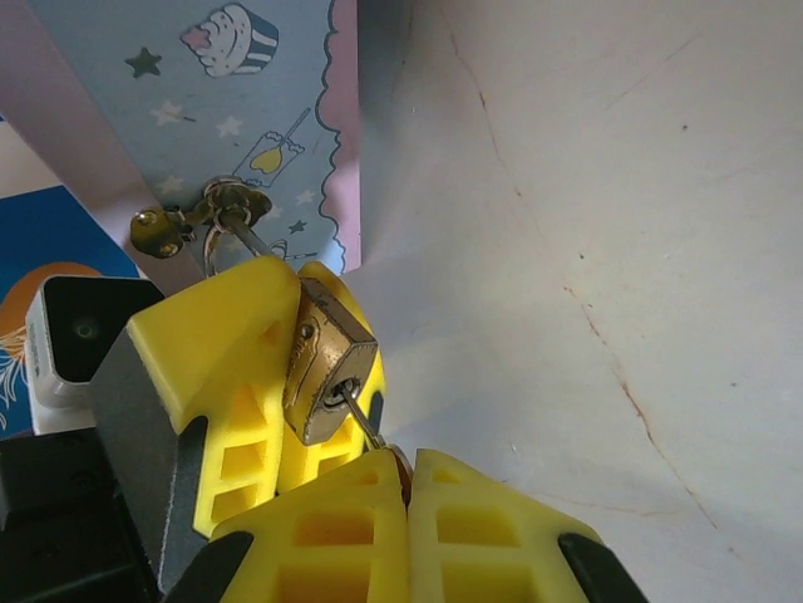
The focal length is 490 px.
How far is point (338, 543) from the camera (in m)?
0.074
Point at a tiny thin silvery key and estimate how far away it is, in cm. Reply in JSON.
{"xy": [361, 421], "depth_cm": 11.1}
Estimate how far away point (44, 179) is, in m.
0.705
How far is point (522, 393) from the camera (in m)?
0.142
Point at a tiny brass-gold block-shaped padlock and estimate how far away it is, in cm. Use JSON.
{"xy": [324, 358], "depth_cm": 10.0}
